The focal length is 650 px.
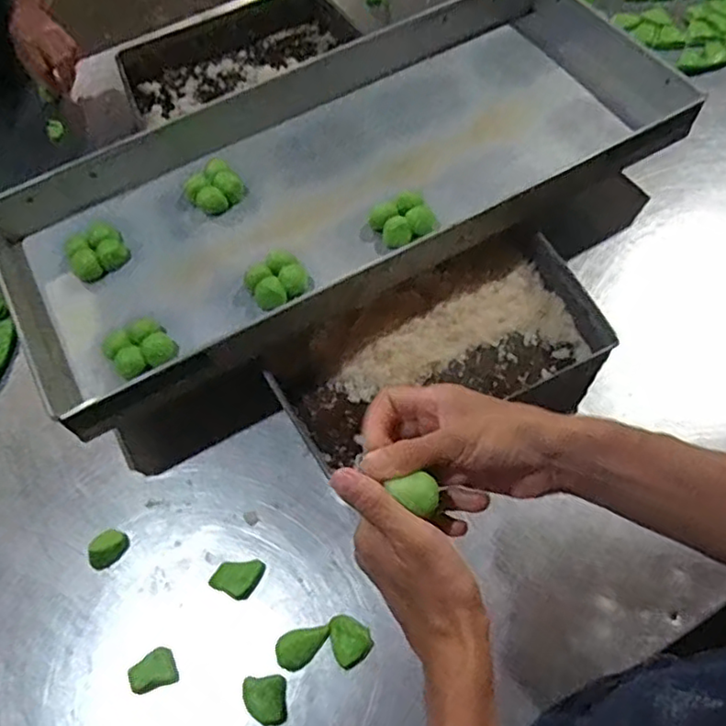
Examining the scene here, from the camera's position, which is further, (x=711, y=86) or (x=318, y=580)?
(x=711, y=86)

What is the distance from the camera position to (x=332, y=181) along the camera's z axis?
32.71 inches

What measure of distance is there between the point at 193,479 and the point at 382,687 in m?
0.298

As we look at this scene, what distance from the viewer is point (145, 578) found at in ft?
2.186

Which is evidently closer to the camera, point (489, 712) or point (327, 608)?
point (489, 712)

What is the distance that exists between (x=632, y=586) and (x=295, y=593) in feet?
1.099

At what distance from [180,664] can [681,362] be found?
0.630 meters

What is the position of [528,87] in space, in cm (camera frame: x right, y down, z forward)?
(22.2, -36.9, 87.7)

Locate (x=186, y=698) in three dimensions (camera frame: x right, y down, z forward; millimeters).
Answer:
(-166, 316, 602)

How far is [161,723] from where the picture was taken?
590 millimetres

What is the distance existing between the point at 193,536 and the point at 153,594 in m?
0.068

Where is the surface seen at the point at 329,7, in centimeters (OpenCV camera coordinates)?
(-5.4, -57.0, 105.5)

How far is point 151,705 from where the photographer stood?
599 mm

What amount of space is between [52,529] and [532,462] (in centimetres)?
54.3

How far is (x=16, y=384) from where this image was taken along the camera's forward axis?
788 millimetres

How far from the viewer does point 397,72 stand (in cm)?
90.7

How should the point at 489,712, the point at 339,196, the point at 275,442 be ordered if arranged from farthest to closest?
the point at 339,196 > the point at 275,442 > the point at 489,712

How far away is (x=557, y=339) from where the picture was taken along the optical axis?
74.7 centimetres

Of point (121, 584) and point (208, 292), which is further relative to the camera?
point (208, 292)

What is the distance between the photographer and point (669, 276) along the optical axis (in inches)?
31.98

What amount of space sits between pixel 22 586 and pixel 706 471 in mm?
647

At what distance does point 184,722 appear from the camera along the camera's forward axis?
1.931 ft

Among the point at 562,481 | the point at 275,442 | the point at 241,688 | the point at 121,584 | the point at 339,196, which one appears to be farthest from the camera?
the point at 339,196
